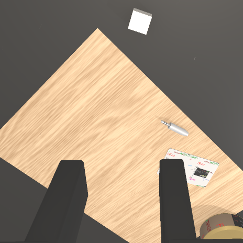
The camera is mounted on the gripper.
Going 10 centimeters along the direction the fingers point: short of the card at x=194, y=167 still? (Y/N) Y
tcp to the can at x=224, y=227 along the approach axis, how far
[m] about 0.266 meters
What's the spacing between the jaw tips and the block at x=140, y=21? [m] about 0.271 meters
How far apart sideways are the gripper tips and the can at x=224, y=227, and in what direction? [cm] 13.2 centimeters to the right
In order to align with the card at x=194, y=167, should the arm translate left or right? right
